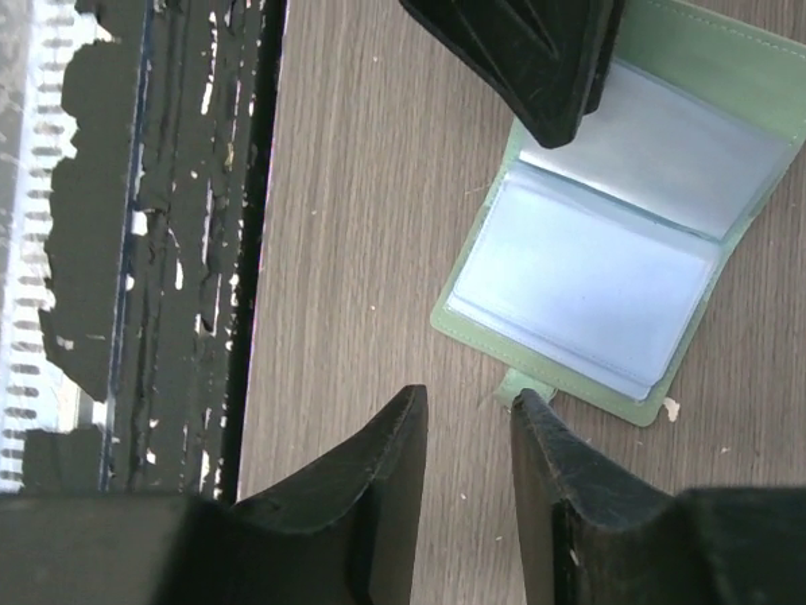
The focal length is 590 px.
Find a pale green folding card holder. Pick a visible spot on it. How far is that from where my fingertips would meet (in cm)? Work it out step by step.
Where the fingertips would meet: at (465, 401), depth ~ 14.9 cm
Pale green folding card holder: at (616, 216), depth ~ 24.5 cm
Ahead = object depth - fingertip depth = 24.5 - 14.9 = 9.6 cm
Right of the fingertips ~ 6.2 cm
Down from the fingertips ~ -6.6 cm
Straight-line distance = sqrt(ahead**2 + right**2 + down**2) = sqrt(9.6**2 + 6.2**2 + (-6.6)**2) = 13.2 cm
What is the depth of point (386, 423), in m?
0.115
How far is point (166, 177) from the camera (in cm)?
28.1
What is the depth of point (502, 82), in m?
0.184
